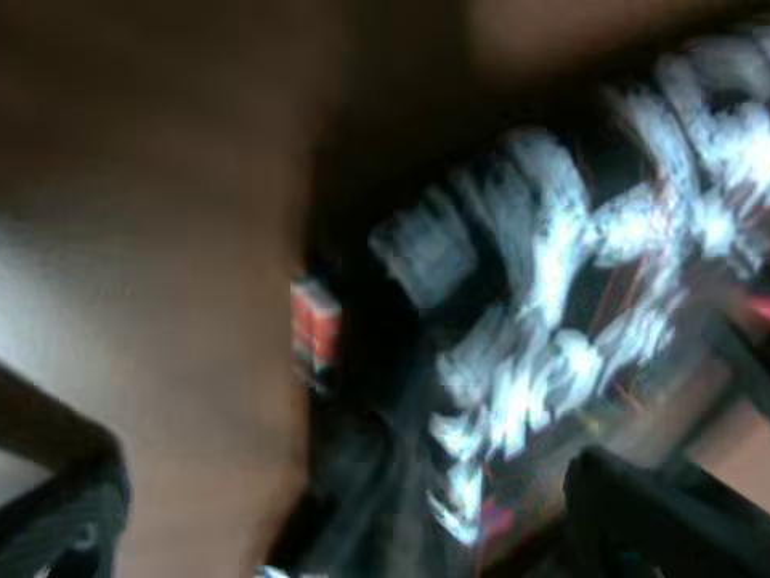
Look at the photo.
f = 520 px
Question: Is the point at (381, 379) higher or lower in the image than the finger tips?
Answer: Higher.

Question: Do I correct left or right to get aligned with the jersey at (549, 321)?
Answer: Right.

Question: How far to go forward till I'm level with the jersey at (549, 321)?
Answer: 0.8 inches.

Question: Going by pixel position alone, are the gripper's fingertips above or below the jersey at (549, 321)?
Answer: Below.

